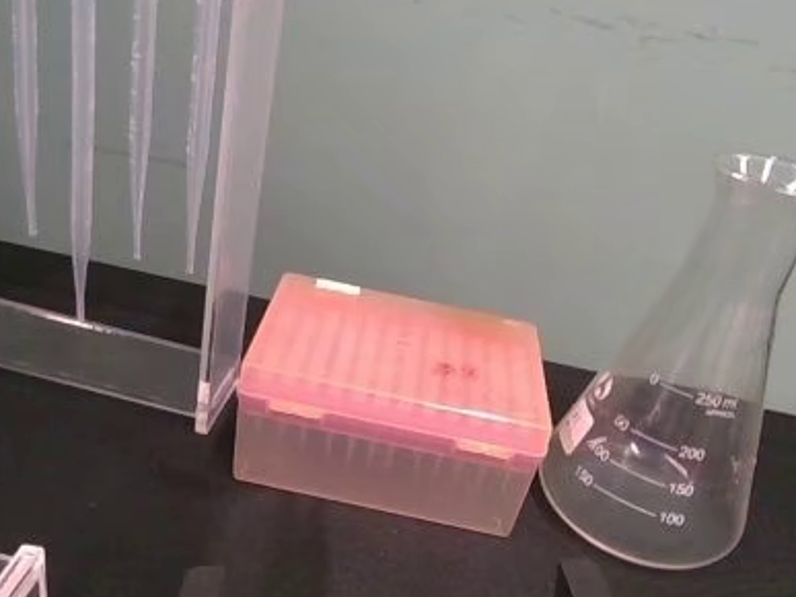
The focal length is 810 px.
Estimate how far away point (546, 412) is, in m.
0.302
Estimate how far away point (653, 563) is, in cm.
31.2
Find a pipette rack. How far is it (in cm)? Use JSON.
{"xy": [54, 147], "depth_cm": 74.7}
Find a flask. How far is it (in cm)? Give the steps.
Location: (679, 388)
Edges: (623, 561), (745, 155)
Apparent size = √((745 - 623)² + (561 - 155)²) = 424 px
True size ≈ 15.7 cm
Distance = focal length × true size / apparent size = 810 × 15.7 / 424 = 30.0 cm
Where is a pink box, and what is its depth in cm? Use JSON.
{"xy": [391, 400], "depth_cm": 29.6}
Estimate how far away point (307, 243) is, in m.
0.764
